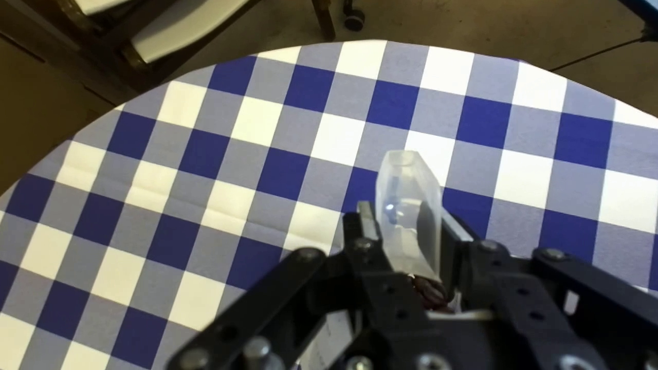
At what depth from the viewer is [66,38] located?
699 millimetres

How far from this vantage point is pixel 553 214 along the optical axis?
0.310m

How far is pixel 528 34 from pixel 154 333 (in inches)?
48.54

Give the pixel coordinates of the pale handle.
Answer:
(403, 190)

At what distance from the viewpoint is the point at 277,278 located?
0.109 metres

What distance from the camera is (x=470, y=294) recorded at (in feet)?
0.360

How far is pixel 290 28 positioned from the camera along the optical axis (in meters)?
1.215

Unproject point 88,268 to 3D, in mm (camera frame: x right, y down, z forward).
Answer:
(-225, 78, 354)

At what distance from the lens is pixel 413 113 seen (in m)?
0.346

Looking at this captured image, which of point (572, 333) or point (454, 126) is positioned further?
point (454, 126)

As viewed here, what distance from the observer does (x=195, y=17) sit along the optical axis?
755 millimetres

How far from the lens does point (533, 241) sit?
30.7cm

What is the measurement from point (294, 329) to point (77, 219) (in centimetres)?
35.1

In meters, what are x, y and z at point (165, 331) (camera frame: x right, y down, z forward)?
(-0.143, 0.128, 0.330)

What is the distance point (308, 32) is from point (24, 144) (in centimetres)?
82.0

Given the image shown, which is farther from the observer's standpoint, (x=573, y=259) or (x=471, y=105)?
(x=471, y=105)

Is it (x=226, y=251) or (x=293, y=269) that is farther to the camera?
(x=226, y=251)

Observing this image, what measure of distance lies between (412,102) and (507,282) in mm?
272
